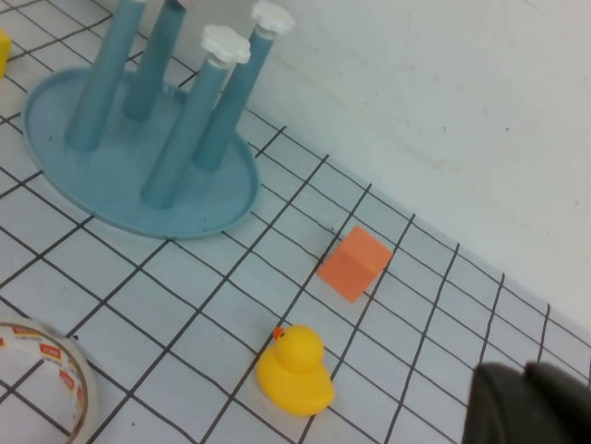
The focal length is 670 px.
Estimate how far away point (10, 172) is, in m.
0.444
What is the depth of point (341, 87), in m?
0.584
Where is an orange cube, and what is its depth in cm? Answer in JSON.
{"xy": [359, 258], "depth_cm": 48.2}
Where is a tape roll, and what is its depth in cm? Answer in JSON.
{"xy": [20, 334], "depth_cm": 35.2}
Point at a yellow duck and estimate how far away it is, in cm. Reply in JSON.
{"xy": [292, 375], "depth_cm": 39.9}
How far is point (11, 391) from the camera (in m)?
0.342
